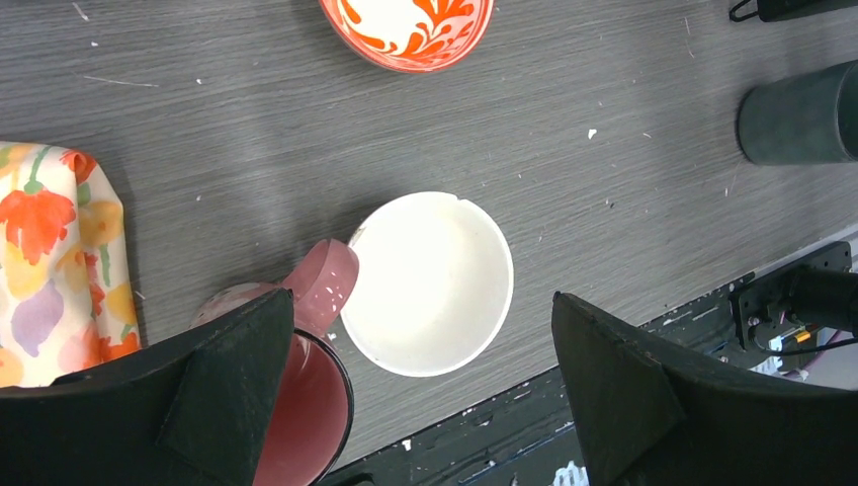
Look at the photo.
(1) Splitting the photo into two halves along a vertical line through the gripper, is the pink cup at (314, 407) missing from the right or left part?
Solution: right
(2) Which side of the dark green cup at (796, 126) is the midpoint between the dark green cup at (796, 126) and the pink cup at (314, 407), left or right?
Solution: left
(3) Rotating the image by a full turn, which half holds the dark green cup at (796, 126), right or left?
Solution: right
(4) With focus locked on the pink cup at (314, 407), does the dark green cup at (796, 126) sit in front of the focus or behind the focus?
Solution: behind the focus
